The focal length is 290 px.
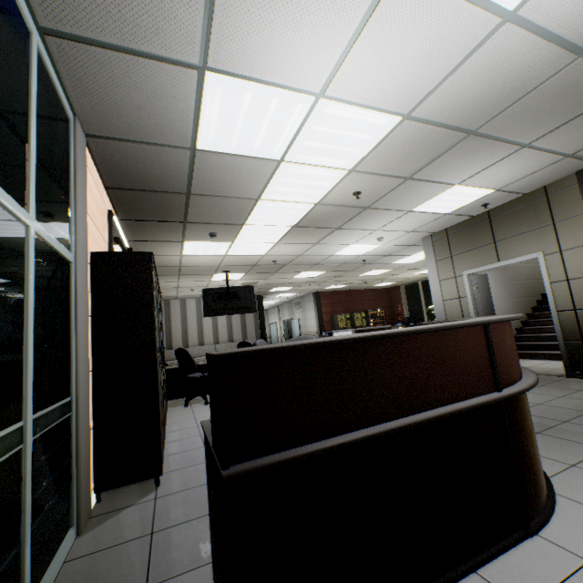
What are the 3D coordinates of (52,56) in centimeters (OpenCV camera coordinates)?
(-165, -162, 201)

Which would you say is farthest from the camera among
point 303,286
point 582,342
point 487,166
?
point 303,286

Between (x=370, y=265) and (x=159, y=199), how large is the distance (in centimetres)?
781

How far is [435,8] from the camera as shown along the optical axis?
1961 mm

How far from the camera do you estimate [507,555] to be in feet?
4.93

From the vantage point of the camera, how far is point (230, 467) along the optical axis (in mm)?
1095

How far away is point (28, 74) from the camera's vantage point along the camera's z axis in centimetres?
174

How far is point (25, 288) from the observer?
156cm

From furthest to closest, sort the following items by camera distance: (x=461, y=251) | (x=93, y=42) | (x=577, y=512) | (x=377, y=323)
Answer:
(x=377, y=323) → (x=461, y=251) → (x=93, y=42) → (x=577, y=512)

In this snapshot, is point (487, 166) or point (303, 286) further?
point (303, 286)

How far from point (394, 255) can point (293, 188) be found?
6020mm

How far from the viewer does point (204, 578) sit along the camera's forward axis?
1.57 metres

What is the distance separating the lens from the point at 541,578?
135 centimetres

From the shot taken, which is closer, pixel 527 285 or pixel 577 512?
pixel 577 512

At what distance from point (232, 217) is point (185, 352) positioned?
2886 millimetres

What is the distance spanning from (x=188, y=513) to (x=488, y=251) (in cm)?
666

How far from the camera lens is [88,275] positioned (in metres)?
2.74

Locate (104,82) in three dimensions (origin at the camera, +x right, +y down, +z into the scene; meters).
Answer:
(-1.43, -1.60, 2.23)

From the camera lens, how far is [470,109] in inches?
117

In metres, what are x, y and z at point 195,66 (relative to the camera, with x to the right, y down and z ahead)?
(-0.72, -1.69, 2.19)

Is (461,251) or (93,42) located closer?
(93,42)

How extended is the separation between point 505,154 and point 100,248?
17.2 feet

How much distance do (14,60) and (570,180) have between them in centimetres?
686
